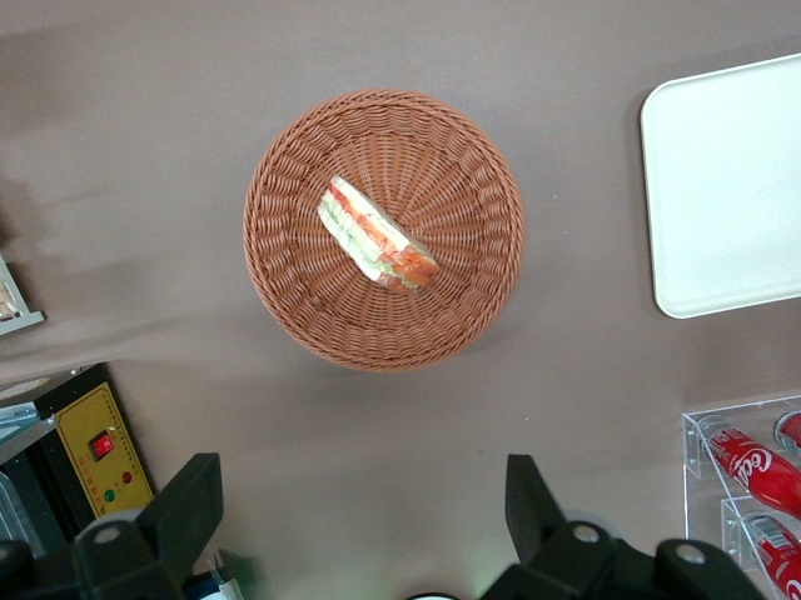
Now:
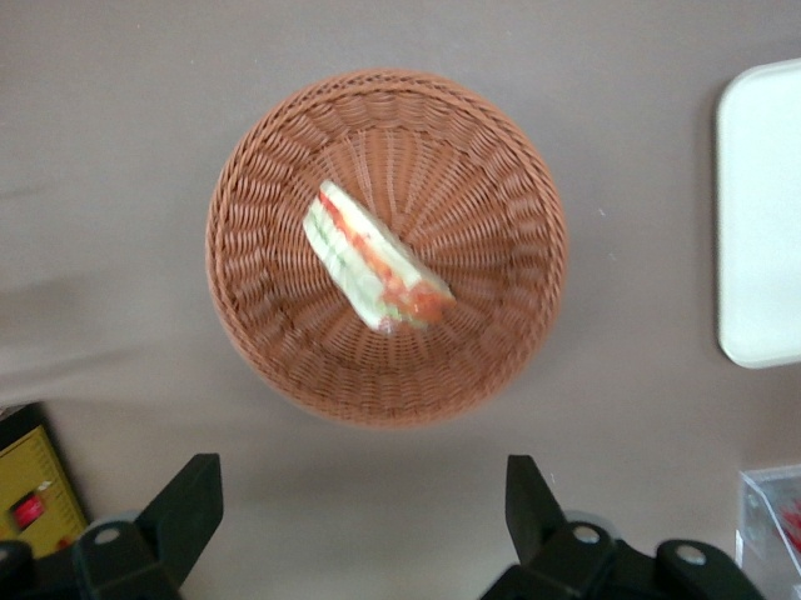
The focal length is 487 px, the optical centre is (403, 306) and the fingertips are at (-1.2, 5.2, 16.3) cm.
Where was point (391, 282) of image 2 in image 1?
[387, 247]
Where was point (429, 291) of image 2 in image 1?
[417, 254]
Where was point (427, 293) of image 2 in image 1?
[415, 255]
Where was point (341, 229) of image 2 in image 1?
[348, 211]
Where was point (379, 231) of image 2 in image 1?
[377, 211]
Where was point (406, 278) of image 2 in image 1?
[398, 243]
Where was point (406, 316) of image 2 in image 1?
[399, 274]
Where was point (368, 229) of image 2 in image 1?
[369, 209]
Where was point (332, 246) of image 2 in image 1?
[341, 224]
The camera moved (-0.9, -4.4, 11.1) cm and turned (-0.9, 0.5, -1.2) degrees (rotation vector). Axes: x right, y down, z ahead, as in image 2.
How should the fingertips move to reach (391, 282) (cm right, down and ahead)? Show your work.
Same point in image 1: (387, 247)
Lens distortion: small
Corrected for the turn = (387, 247) rotated by (0.9, -0.5, 1.2) degrees = (384, 239)
Disparity in y = 239 - 282 = -43 px
Pixels from centre = 239 - 306 = -67 px
Depth = (focal length * move down - pixels from centre * move ahead) / disparity = (487 * (-4.4) - (-67) * 11.1) / (-43) = (-2142.8 - (-743.7)) / (-43) = -1399.1 / (-43) = 32.5 cm
Right of the camera = (x - centre x) * depth / focal length = (391 - 403) * 32.5 / 487 = -0.8 cm
Down from the camera = (y - centre y) * depth / focal length = (282 - 306) * 32.5 / 487 = -1.6 cm
Offset = (right, down, depth) - fingertips = (-0.8, -1.6, 32.5) - (-1.2, 5.2, 16.3) = (0.4, -6.8, 16.2) cm
Between the fingers? no
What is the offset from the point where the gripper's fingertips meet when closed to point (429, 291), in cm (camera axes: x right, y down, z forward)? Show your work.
Same point in image 1: (417, 254)
Lens distortion: small
Corrected for the turn = (417, 254) rotated by (0.9, -0.5, 1.2) degrees = (414, 247)
Disparity in y = 247 - 291 = -44 px
Pixels from centre = 247 - 306 = -59 px
Depth = (focal length * move down - pixels from centre * move ahead) / disparity = (487 * (-4.4) - (-59) * 11.1) / (-44) = (-2142.8 - (-654.9)) / (-44) = -1487.9 / (-44) = 33.8 cm
Right of the camera = (x - centre x) * depth / focal length = (429 - 403) * 33.8 / 487 = 1.8 cm
Down from the camera = (y - centre y) * depth / focal length = (291 - 306) * 33.8 / 487 = -1.0 cm
Offset = (right, down, depth) - fingertips = (1.8, -1.0, 33.8) - (-1.2, 5.2, 16.3) = (3.0, -6.2, 17.5) cm
Between the fingers? no
